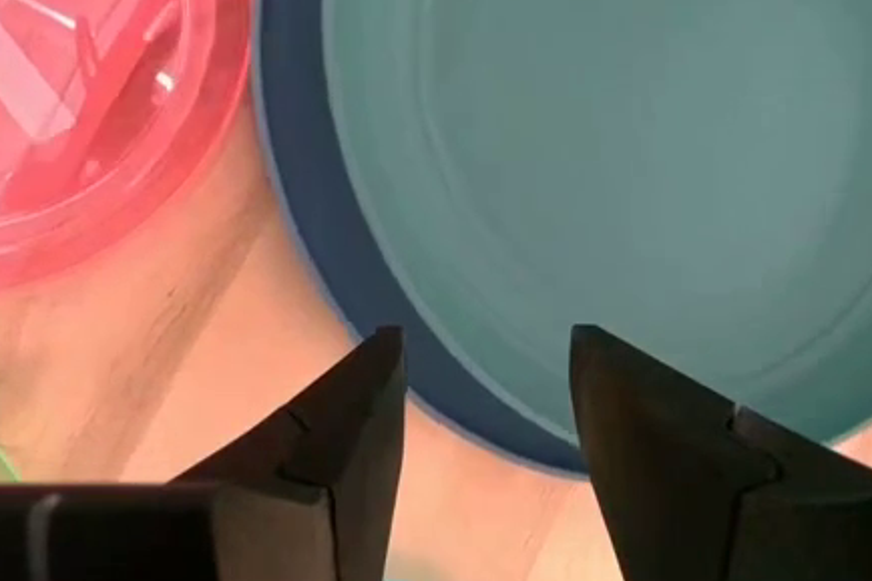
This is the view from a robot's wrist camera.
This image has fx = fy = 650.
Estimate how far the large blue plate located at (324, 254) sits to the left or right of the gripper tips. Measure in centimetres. left: 4.1 cm
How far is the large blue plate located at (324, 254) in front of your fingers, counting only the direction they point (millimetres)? 68 mm
